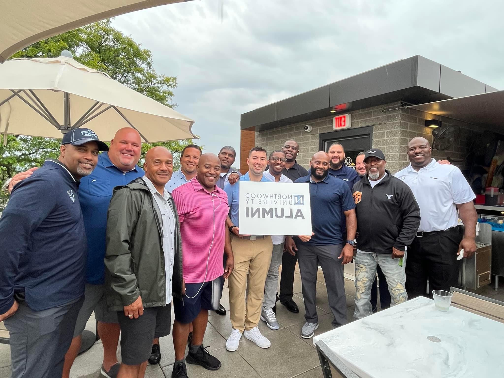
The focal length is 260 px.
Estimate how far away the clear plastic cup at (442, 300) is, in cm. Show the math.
Edge pixels: (442, 290), (442, 311)
Physical size ≈ 13.8 cm
Apparent size = 311 - 290 = 21 px
Depth = focal length * physical size / apparent size = 260 * 13.8 / 21 = 170.9 cm
